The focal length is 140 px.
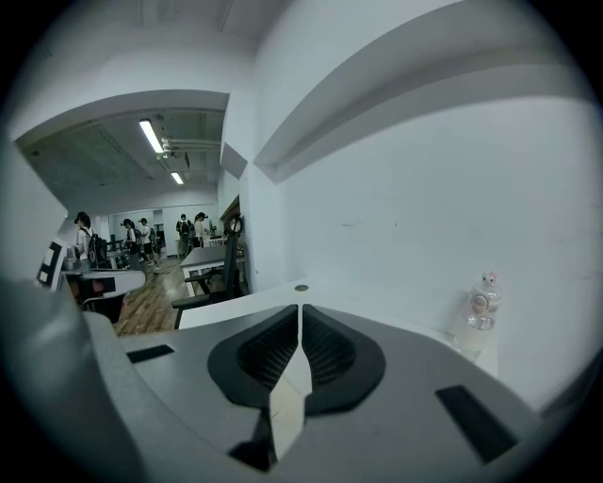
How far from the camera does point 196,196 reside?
13.807 ft

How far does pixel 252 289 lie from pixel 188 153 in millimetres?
3740

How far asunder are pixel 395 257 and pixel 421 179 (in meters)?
0.21

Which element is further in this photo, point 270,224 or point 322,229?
point 270,224

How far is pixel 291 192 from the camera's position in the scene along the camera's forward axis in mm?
741

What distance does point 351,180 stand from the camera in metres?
0.43

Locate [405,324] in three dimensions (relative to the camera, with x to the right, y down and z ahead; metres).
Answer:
(0.297, 0.251, 0.316)

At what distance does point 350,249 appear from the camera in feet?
1.56

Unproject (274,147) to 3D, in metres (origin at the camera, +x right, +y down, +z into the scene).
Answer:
(-0.140, -0.461, 0.657)

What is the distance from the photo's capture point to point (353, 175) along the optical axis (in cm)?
42.2

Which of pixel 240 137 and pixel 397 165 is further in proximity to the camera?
pixel 240 137

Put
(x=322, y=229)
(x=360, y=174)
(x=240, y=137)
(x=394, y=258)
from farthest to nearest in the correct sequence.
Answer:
(x=240, y=137) → (x=322, y=229) → (x=360, y=174) → (x=394, y=258)

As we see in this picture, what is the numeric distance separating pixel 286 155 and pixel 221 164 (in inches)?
25.19

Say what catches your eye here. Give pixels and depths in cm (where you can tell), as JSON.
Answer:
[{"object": "table", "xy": [255, 301], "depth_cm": 52.3}, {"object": "bottle", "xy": [479, 315]}]

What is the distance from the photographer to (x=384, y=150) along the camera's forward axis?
0.32 metres

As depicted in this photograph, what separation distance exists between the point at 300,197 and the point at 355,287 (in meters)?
0.47

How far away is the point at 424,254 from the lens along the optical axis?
0.28 m

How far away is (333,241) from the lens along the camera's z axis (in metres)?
0.54
